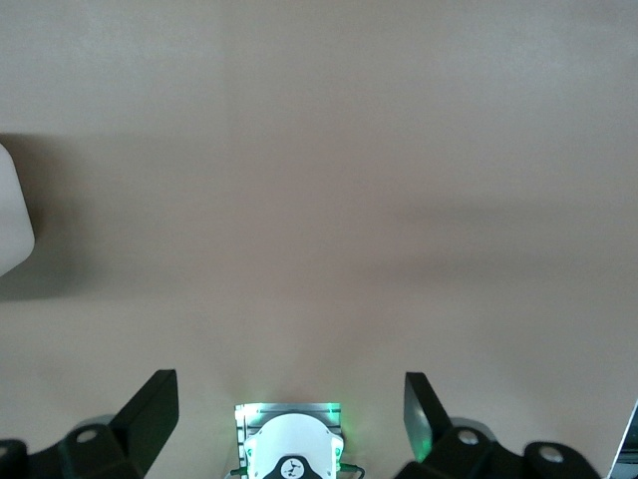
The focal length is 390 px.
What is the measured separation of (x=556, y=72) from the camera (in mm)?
535

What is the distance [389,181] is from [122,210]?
1.330 ft

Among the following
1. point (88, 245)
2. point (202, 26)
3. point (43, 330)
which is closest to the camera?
point (202, 26)

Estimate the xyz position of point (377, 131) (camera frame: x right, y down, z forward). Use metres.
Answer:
(0.080, -0.158, 0.554)

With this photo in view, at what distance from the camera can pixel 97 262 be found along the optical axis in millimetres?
607

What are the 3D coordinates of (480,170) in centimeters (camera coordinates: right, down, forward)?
(24.0, -10.7, 57.8)

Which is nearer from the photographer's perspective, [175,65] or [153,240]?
[175,65]

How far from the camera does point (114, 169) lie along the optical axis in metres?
0.559

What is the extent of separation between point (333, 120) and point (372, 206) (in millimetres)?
140

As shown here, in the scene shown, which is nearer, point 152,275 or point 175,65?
point 175,65

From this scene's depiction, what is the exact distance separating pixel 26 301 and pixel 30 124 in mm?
289

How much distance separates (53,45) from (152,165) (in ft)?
0.620

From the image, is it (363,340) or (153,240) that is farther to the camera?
(363,340)

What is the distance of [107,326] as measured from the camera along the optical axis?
646 millimetres

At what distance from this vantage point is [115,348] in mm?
661

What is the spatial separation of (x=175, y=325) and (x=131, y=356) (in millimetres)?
105

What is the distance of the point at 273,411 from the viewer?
28.26 inches

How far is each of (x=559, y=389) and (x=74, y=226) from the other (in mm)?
893

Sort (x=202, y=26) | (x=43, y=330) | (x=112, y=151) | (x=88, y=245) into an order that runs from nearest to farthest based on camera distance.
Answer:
1. (x=202, y=26)
2. (x=112, y=151)
3. (x=88, y=245)
4. (x=43, y=330)

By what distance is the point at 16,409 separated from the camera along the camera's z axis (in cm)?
69.5

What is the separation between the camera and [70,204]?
0.574 metres

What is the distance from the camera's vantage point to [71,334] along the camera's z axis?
25.54 inches

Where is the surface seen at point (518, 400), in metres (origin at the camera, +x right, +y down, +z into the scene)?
(0.376, 0.304, 0.728)
